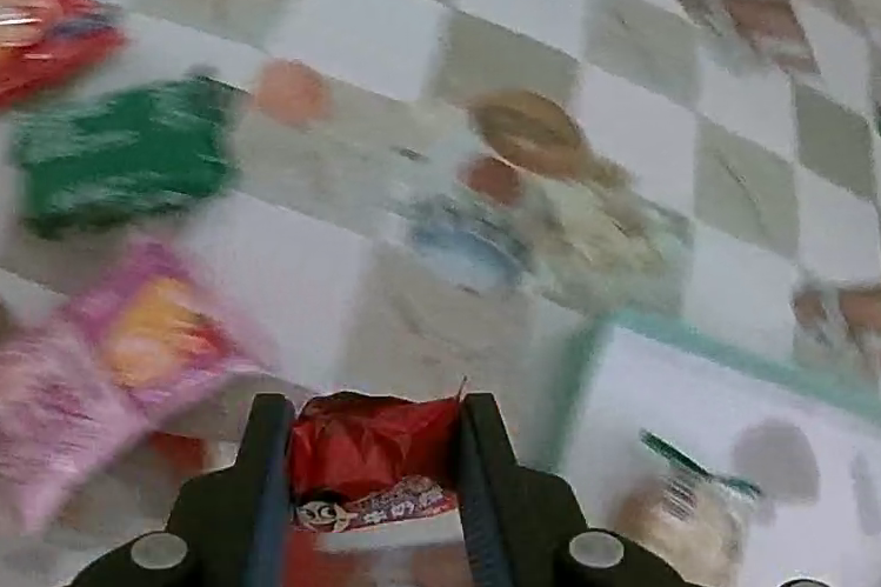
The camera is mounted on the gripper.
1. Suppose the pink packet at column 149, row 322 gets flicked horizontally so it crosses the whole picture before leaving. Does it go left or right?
right
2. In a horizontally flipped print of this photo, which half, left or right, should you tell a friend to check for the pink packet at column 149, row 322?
right
